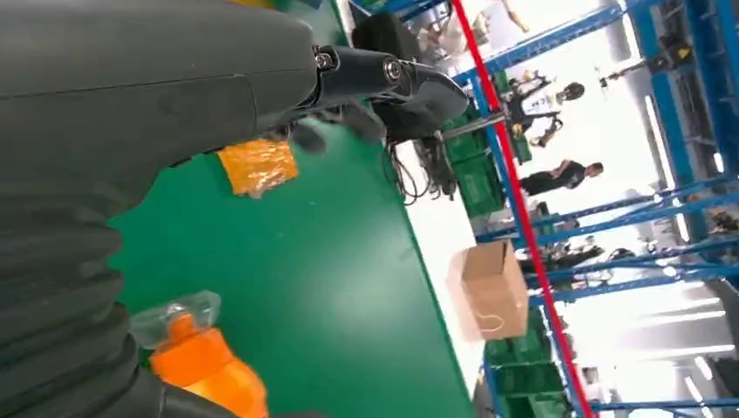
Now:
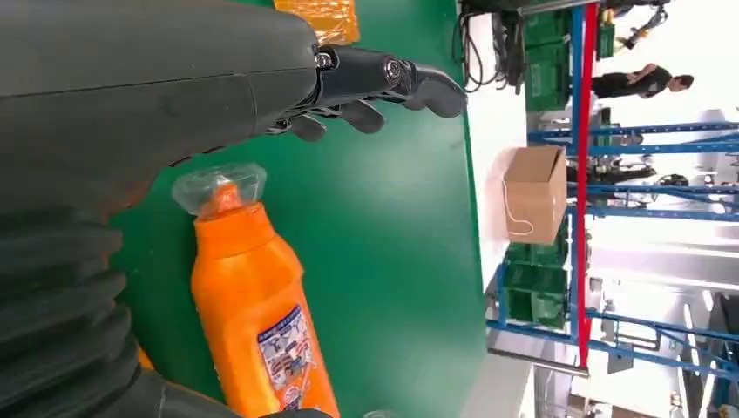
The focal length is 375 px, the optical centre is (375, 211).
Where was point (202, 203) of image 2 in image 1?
[158, 337]
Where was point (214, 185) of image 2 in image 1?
[169, 316]
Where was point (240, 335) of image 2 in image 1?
out of view
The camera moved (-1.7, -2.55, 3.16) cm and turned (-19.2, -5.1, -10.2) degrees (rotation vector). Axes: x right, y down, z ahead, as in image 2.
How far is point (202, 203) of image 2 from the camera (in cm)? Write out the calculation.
Same point in image 1: (158, 337)
Lens distortion: small
Corrected for the turn = (158, 337) rotated by (19.2, 5.1, 10.2) degrees = (201, 171)
Parallax in y = 171 − 203 = -32 px
Pixels from centre = 171 − 211 = -40 px
Depth = (focal length × move down − pixels from centre × move ahead) ÷ parallax = (375 × (-2.55) − (-40) × 3.16) ÷ (-32) = (-956.25 − (-126.4)) ÷ (-32) = -829.85 ÷ (-32) = 25.9 cm
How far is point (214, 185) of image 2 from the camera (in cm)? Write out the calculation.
Same point in image 1: (169, 316)
Lens distortion: small
Corrected for the turn = (169, 316) rotated by (19.2, 5.1, 10.2) degrees = (211, 154)
Parallax in y = 154 − 185 = -31 px
Pixels from centre = 154 − 211 = -57 px
Depth = (focal length × move down − pixels from centre × move ahead) ÷ parallax = (375 × (-2.55) − (-57) × 3.16) ÷ (-31) = (-956.25 − (-180.12)) ÷ (-31) = -776.13 ÷ (-31) = 25.0 cm
